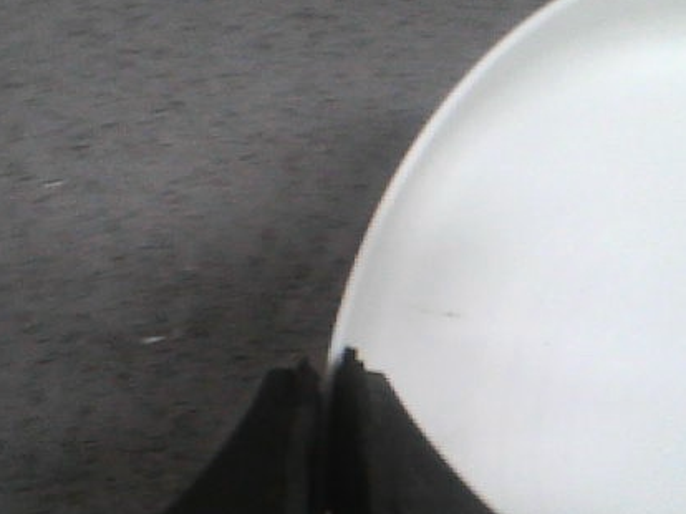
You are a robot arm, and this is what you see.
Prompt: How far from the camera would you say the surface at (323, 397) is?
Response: Maybe 12.8 centimeters.

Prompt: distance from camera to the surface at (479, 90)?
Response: It's 15.4 centimeters away.

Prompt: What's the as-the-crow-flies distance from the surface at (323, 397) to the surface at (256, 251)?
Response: Approximately 15.0 centimeters.

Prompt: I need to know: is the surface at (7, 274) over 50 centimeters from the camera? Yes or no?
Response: no

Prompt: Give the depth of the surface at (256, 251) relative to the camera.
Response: I'd estimate 27.3 centimeters.

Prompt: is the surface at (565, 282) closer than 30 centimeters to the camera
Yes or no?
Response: yes

